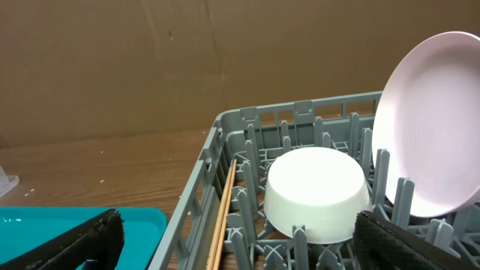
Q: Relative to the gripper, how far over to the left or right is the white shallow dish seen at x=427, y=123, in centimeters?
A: Right by 20.5 centimeters.
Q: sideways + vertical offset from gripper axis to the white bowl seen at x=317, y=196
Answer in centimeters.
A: Right by 7.4 centimeters; down by 7.5 centimeters.
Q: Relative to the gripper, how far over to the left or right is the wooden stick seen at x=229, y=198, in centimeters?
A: Left by 1.4 centimeters.
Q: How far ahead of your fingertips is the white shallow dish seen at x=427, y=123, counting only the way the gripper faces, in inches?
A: ~6.8 inches.
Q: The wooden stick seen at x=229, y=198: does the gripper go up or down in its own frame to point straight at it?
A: Down.
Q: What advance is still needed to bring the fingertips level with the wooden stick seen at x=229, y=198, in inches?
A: ~8.4 inches.
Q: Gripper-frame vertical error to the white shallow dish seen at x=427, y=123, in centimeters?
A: Down by 2.7 centimeters.
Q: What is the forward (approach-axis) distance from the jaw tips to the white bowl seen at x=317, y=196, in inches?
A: ~4.4 inches.
